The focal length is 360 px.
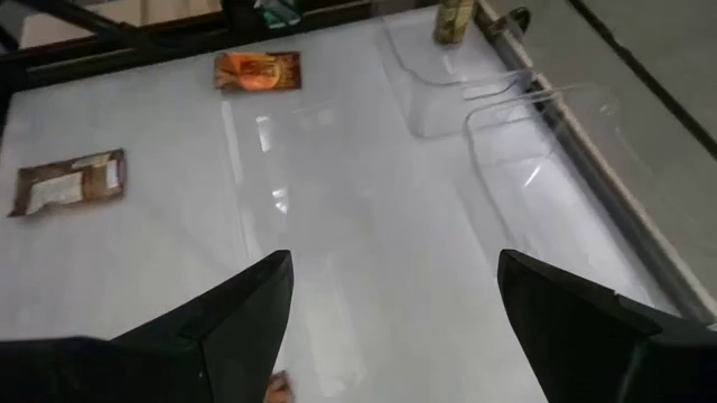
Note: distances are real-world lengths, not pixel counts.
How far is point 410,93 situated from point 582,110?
23.9 centimetres

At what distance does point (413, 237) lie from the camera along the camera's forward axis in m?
0.425

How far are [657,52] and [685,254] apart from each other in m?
2.036

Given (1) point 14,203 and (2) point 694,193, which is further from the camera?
(2) point 694,193

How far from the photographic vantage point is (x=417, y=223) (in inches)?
17.07

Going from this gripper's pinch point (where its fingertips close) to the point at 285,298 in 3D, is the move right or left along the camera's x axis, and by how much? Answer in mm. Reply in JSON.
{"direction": "left", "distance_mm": 32}

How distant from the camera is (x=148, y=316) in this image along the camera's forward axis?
1.255 ft

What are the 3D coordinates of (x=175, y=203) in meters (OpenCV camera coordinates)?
(-0.235, 0.001, 0.447)

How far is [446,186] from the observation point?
18.04 inches

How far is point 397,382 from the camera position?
0.354 m

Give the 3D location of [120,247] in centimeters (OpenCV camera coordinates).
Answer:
(-28.5, 5.3, 41.9)

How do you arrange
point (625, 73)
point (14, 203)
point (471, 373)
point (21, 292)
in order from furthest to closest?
1. point (625, 73)
2. point (14, 203)
3. point (21, 292)
4. point (471, 373)

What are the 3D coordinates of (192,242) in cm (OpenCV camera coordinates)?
(-20.3, 4.7, 42.2)

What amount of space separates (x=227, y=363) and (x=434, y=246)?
0.368 m

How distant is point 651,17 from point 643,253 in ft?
7.538

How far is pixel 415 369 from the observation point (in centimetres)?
35.9

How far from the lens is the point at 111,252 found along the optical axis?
41.6 centimetres

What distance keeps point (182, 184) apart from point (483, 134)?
0.400 m

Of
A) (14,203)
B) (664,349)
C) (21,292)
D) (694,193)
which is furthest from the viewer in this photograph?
(694,193)

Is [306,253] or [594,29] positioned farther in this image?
[594,29]

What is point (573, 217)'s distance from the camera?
43.8cm

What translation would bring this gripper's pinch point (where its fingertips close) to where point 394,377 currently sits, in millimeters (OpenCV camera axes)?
(17, 153, 246)

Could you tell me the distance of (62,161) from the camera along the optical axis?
466mm

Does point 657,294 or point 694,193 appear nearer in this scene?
point 657,294

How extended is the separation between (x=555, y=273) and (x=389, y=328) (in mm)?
313

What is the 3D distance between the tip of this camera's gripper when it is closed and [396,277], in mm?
302

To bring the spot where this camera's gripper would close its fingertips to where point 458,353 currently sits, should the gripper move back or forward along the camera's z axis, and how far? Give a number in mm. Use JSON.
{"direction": "forward", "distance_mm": 257}
